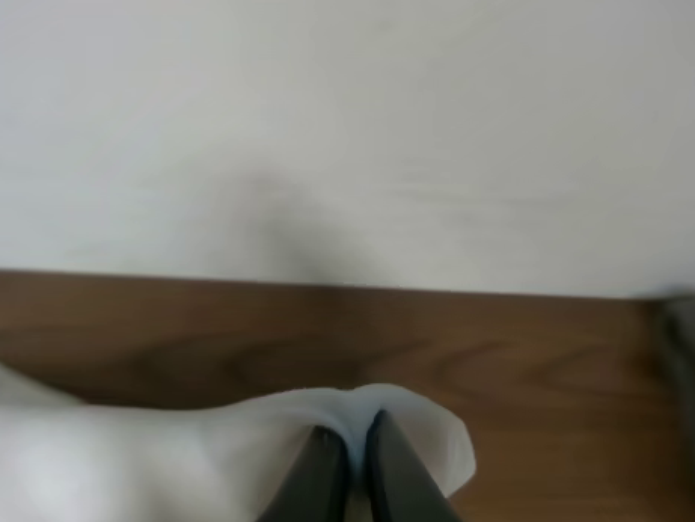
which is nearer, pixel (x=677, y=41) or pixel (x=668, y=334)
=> pixel (x=677, y=41)
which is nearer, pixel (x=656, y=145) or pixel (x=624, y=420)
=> pixel (x=656, y=145)
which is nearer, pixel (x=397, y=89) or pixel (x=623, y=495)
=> pixel (x=397, y=89)
